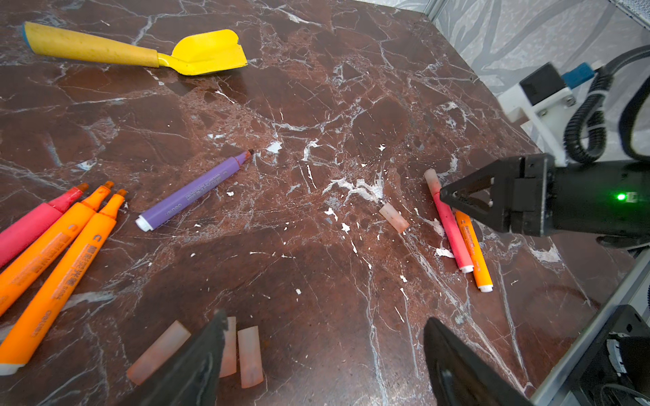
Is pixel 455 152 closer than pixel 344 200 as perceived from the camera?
No

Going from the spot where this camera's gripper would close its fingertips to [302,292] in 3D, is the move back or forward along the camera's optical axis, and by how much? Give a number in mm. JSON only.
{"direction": "forward", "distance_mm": 120}

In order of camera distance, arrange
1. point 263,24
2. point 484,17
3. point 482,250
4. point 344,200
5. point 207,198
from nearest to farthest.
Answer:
point 207,198, point 344,200, point 482,250, point 263,24, point 484,17

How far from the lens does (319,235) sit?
0.244 m

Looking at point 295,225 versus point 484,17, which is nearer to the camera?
point 295,225

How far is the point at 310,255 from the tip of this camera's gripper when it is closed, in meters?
0.138

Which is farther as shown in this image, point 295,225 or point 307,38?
point 307,38

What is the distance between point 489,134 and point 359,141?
0.305m

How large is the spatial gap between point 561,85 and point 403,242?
0.643 ft

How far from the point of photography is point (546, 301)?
0.300 meters

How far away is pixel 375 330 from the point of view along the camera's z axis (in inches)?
8.58

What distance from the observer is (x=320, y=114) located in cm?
33.0

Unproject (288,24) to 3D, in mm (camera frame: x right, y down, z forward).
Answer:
(-64, -299, 410)

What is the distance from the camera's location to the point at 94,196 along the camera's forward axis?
7.35 inches

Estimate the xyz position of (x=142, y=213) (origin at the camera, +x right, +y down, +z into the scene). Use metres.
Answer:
(-0.150, 0.009, 0.189)

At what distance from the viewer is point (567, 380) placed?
0.836 feet

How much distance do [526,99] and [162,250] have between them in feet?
1.176

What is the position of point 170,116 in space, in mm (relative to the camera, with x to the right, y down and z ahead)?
(-171, -89, 255)

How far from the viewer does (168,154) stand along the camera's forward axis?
0.234m

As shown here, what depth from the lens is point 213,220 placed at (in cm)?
21.8

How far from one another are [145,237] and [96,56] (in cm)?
19.7

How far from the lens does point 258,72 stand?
32.9 centimetres

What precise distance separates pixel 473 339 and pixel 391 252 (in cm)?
11.8

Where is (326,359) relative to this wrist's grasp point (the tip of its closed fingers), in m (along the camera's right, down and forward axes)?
(0.003, 0.075, 0.101)

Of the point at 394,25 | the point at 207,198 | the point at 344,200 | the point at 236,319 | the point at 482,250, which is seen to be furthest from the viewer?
the point at 394,25

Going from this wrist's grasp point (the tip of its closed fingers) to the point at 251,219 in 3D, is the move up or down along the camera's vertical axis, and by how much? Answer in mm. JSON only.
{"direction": "up", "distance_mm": 34}

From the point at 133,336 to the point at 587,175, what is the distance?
14.57 inches
